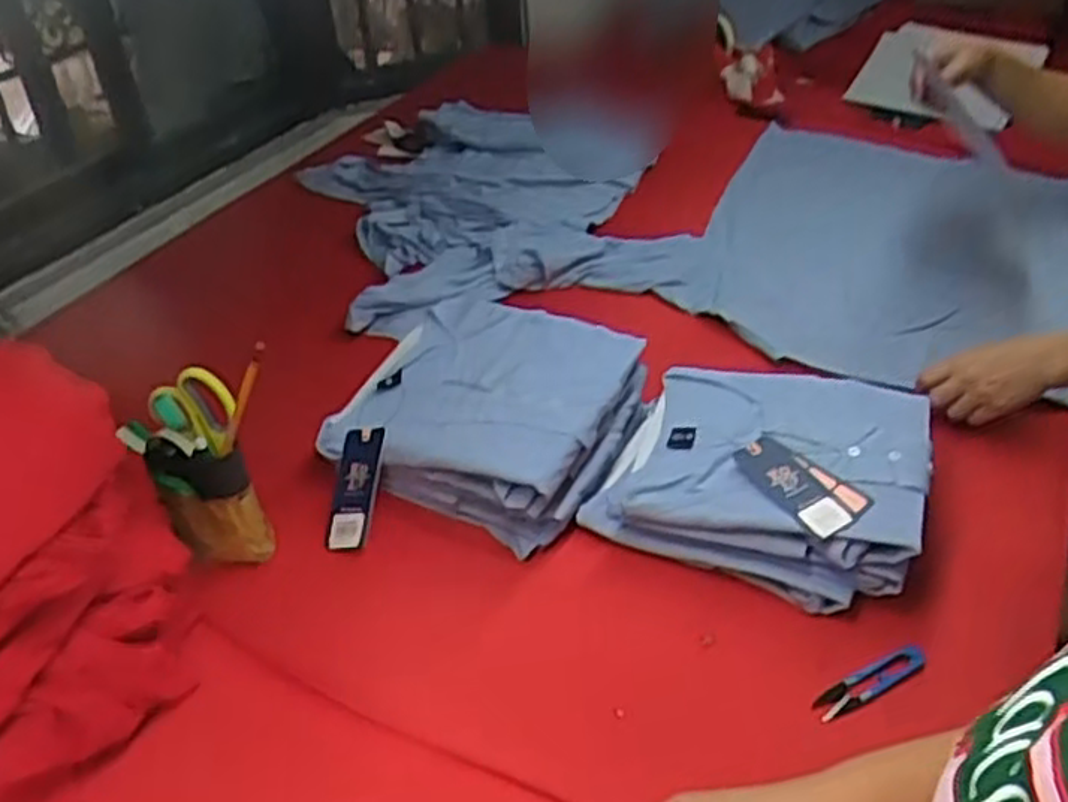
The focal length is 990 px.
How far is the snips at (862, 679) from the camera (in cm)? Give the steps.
Edges: (815, 709), (922, 649)
Actual size ≈ 9.9 cm
Size in the image = √((922 - 815)² + (709 - 649)²) = 123 px
Depth = focal length · actual size / size in the image = 990 · 9.9 / 123 = 79.7 cm
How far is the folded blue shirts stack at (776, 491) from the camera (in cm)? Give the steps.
Edges: (579, 509), (926, 509)
Actual size ≈ 33.4 cm
Size in the image = 926 - 579 = 347 px
Depth = focal length · actual size / size in the image = 990 · 33.4 / 347 = 95.3 cm
